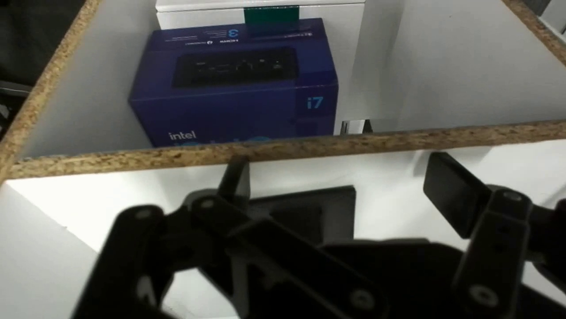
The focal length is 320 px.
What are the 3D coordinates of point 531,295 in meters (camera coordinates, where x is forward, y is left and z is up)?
(0.076, -0.058, -0.032)

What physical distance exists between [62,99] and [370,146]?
7.30 inches

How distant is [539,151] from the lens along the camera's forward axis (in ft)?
0.53

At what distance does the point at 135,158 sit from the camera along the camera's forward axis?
15.8 centimetres

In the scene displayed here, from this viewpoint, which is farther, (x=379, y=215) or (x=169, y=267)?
(x=379, y=215)

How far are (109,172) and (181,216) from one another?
0.220 feet

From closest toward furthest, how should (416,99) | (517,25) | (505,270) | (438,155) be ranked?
(505,270) → (438,155) → (517,25) → (416,99)

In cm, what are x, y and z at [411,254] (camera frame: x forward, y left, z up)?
(9.0, -3.5, -2.6)

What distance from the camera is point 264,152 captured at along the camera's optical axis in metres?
0.16

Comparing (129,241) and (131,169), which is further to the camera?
(131,169)

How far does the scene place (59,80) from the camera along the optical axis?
20.0 centimetres

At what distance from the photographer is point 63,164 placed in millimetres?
157

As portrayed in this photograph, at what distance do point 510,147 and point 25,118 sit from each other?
25.5cm

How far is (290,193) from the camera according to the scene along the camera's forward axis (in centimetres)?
17.6

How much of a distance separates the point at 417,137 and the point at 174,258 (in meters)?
0.12

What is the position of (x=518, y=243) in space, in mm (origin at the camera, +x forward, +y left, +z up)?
(84, -61, -21)

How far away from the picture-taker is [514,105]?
20.8 cm

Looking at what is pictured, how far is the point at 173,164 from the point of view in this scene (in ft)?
0.51

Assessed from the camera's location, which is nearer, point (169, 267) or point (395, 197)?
point (169, 267)

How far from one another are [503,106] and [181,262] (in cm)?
22.1

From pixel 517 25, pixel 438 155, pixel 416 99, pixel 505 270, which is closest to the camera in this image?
pixel 505 270

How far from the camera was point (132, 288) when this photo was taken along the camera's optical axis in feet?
0.25

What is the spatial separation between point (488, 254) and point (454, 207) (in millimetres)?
57
